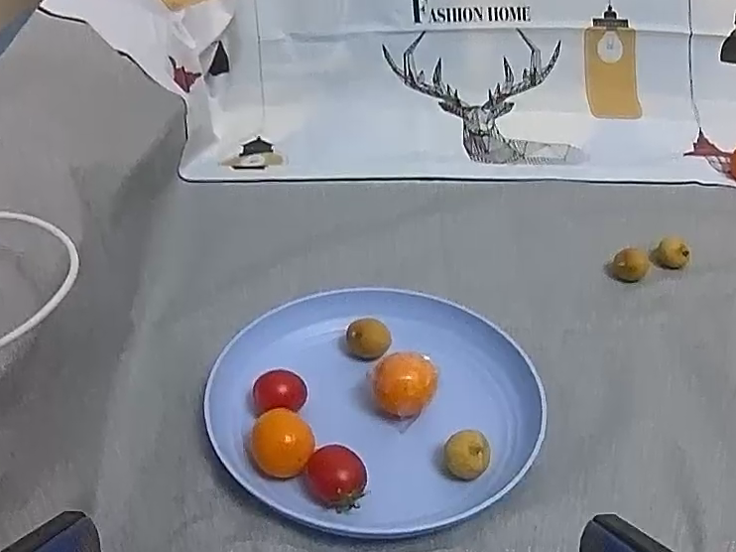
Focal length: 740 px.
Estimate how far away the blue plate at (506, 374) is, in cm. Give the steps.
Physical size: about 19.6 cm
Opposite edges: (202, 414), (547, 414)
Size in the image = 547 - 202 = 345 px
Depth = focal length * physical size / size in the image = 740 * 19.6 / 345 = 42.0 cm
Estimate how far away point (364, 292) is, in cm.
49.1
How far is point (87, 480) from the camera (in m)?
0.387
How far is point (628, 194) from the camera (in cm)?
64.2
